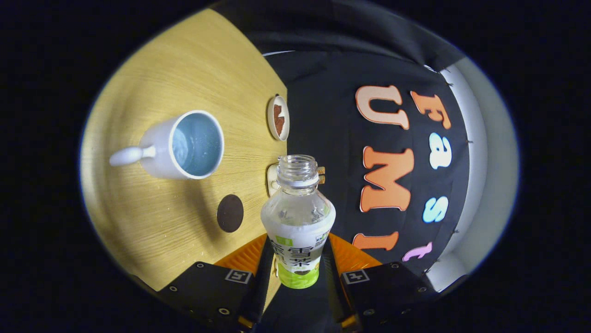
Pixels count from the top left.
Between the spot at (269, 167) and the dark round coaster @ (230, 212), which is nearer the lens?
the dark round coaster @ (230, 212)
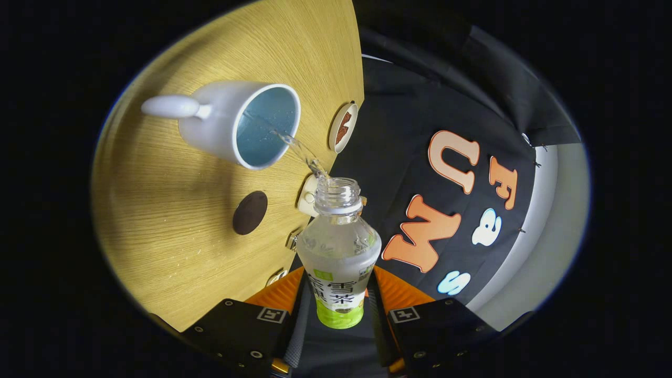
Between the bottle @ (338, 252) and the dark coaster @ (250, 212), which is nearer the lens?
the bottle
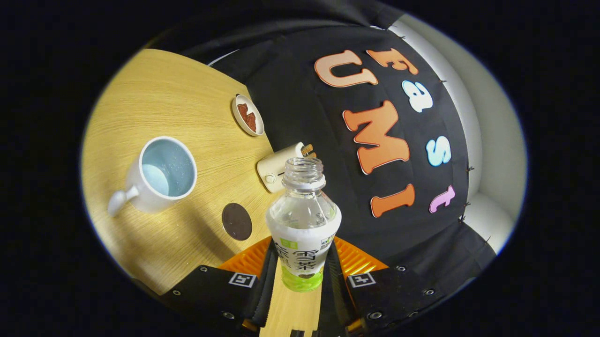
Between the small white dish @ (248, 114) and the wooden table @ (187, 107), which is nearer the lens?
the wooden table
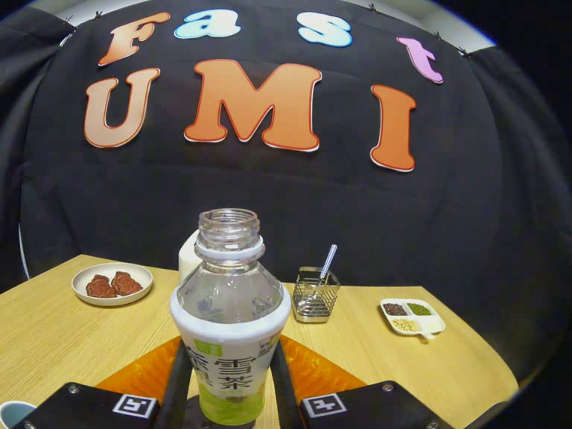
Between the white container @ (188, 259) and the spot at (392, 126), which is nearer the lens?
the white container @ (188, 259)
